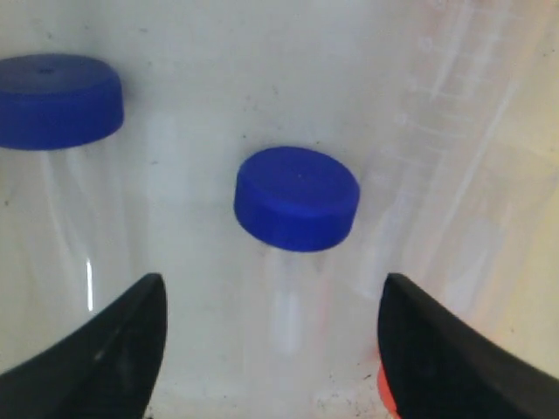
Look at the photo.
The sideways and vertical offset from the gripper's axis to the blue cap at (295,194) is 0.01 m right and 0.03 m up.
